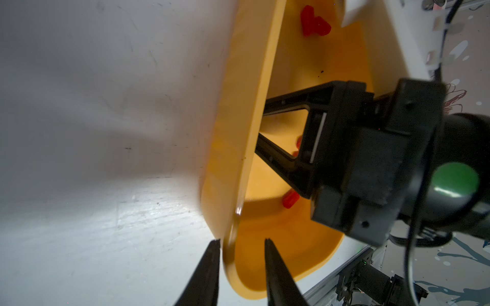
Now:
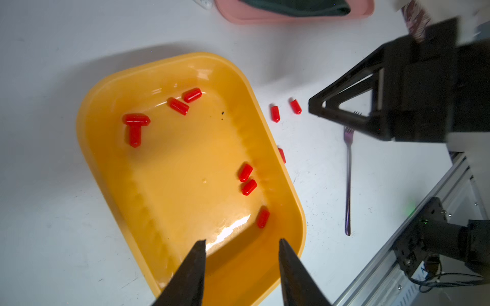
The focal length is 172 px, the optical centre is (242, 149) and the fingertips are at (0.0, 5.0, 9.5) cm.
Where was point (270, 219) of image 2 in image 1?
[296, 203]
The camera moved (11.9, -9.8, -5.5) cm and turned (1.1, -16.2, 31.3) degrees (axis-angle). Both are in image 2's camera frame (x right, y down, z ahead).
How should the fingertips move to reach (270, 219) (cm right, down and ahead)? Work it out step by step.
In image 1: (296, 203)
Lens distortion: small
Without the rotation = (296, 203) rotated by (-1.1, 16.2, -31.3) degrees = (381, 159)
Parallax in x = 381 - 270 = 111 px
Pixels from centre = 381 - 242 = 139 px
Depth = (focal length × move right - pixels from centre × move ahead) / parallax = (172 × 11.9 - 139 × (-5.5)) / 111 = (2046.8 - (-764.5)) / 111 = 2811.3 / 111 = 25.3 cm
Right of the camera ≈ 4.1 cm
Down from the camera ≈ 9.6 cm
From the fingertips = (right, down, depth) - fingertips = (4.1, 9.6, 25.3) - (0.0, 5.0, 9.5) = (4.1, 4.6, 15.8) cm
Is that point where the fingertips would close? no
